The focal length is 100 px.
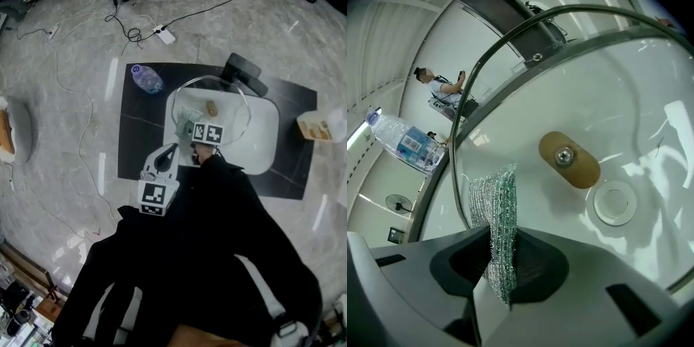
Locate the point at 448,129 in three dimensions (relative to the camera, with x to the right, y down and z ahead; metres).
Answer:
(-2.136, -1.369, 2.489)

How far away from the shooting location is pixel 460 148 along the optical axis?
0.517ft

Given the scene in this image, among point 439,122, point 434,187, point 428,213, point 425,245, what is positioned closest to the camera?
point 425,245

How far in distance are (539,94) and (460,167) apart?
162 millimetres

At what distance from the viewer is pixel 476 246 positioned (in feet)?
0.216

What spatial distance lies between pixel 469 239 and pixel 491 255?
3.7cm

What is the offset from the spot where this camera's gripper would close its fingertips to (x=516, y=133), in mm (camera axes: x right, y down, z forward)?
(21, -109, 28)

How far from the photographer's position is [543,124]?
11.8cm

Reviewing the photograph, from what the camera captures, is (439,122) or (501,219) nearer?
(501,219)

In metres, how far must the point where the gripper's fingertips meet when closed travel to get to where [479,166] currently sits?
0.089

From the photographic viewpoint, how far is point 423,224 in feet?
0.335

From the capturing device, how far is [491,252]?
0.081m

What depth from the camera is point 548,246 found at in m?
0.063

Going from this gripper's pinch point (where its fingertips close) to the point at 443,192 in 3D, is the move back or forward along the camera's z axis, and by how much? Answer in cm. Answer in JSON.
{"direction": "forward", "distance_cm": 3.4}

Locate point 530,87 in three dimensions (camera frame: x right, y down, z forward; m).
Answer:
(0.016, -0.100, 0.101)

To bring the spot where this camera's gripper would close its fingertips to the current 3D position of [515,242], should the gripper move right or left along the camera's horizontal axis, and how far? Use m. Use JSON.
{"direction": "right", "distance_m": 0.023}

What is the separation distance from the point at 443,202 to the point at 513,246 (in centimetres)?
12.5

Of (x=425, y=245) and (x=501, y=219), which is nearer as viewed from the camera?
(x=425, y=245)

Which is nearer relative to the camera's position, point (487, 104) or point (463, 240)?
point (463, 240)

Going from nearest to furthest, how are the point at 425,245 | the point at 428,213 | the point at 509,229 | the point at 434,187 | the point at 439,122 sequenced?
1. the point at 425,245
2. the point at 509,229
3. the point at 428,213
4. the point at 434,187
5. the point at 439,122

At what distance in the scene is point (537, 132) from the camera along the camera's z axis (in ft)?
0.398

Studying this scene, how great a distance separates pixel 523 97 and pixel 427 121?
3.690 metres

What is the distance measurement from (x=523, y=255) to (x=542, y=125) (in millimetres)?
138

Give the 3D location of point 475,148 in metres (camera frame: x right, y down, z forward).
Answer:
(-0.071, -0.040, 0.151)

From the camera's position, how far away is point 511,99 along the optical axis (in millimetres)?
112

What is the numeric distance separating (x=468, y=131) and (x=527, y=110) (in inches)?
3.74

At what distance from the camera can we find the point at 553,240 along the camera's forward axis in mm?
70
